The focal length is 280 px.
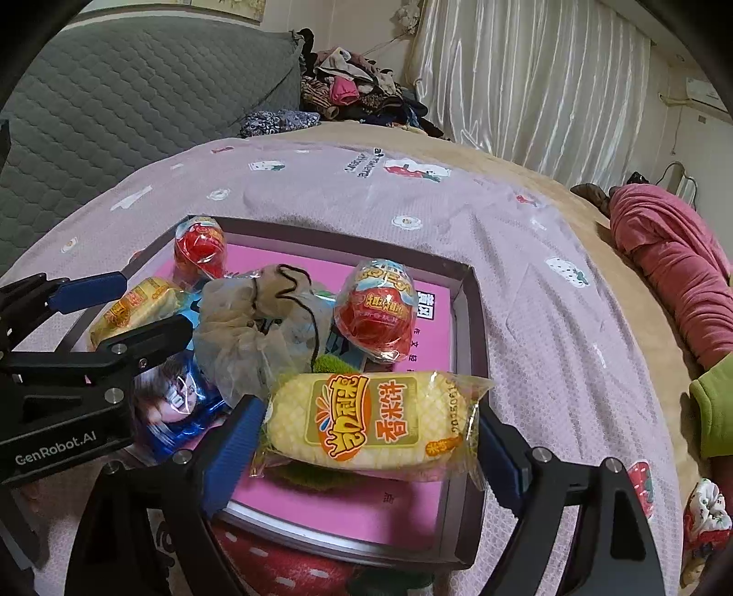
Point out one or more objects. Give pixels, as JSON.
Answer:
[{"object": "floral scrunchie", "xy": [706, 518]}]

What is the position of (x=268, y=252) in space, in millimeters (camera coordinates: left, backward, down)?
(95, -262, -67)

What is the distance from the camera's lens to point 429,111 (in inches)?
67.31

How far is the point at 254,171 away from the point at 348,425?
47.2cm

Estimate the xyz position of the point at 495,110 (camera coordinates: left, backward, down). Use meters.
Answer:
(-1.029, -1.561, -1.638)

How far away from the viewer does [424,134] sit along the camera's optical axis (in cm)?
141.2

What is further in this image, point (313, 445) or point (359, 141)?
point (359, 141)

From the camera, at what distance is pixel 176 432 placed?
11.3cm

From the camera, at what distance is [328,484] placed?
121 millimetres

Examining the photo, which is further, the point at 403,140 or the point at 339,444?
the point at 403,140

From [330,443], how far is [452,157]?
959 millimetres

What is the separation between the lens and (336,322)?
0.596 ft

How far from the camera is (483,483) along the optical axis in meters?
0.09

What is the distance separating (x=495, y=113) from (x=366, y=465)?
96.80 inches

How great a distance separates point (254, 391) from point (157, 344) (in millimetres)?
55

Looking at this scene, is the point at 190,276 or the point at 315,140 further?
the point at 315,140

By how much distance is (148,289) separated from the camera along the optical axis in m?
0.17

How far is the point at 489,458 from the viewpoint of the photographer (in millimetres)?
77
